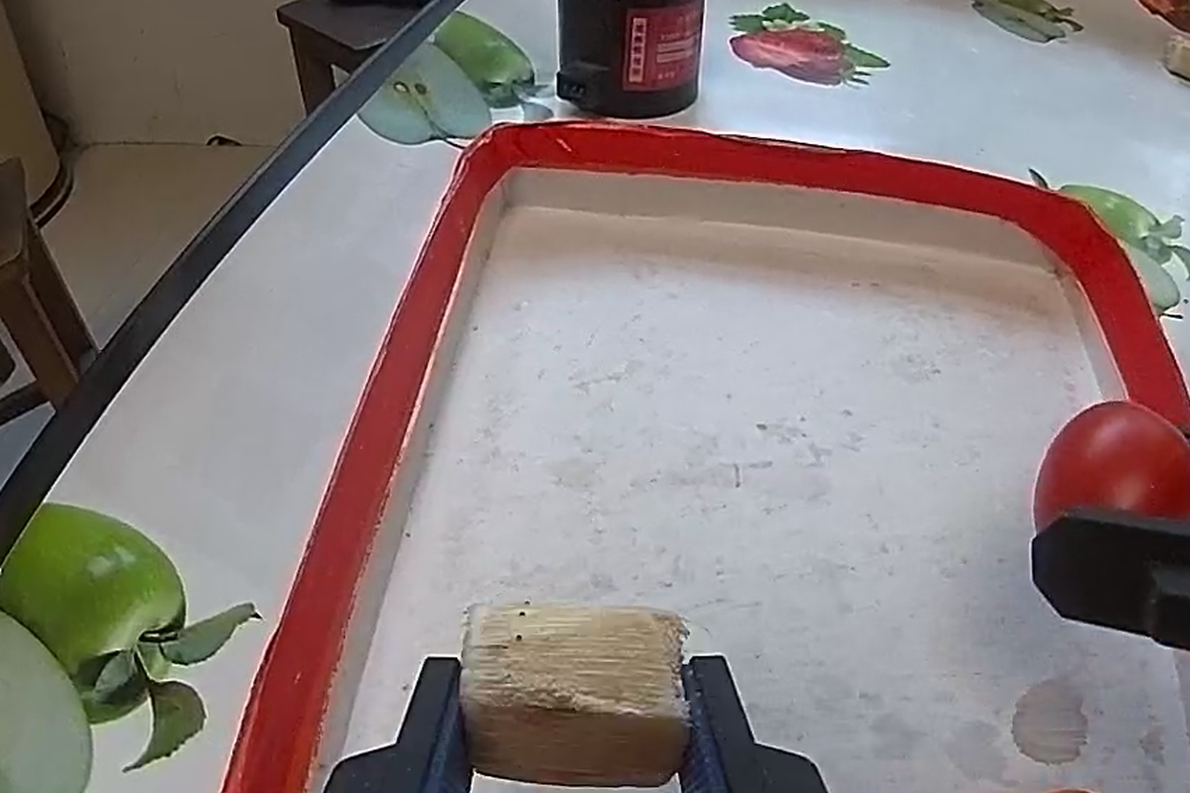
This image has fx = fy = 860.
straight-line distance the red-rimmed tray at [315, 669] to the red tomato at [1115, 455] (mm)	150
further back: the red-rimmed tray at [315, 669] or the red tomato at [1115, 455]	red-rimmed tray
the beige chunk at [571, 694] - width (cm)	2.9
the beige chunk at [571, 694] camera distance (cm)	10.7
